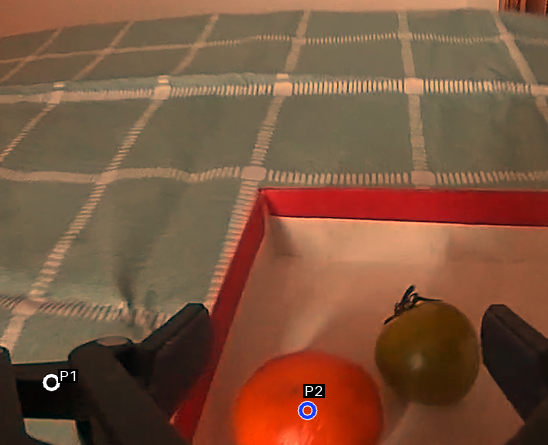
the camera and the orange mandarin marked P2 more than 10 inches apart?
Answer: no
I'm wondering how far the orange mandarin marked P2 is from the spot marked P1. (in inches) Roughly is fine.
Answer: It's about 3 inches.
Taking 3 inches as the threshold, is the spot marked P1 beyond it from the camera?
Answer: yes
